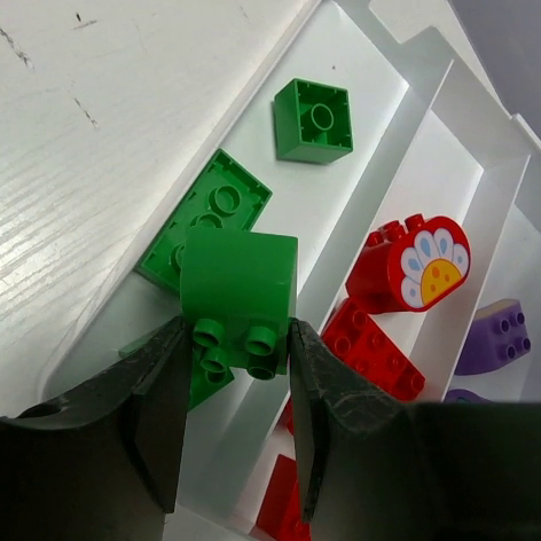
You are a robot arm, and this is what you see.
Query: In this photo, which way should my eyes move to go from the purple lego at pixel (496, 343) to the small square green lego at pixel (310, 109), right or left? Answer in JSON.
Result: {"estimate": "left"}
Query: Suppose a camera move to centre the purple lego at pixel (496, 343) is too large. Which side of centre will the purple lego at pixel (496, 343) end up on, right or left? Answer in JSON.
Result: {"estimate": "left"}
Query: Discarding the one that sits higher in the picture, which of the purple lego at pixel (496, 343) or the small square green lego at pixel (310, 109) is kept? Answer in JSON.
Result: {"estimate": "the purple lego"}
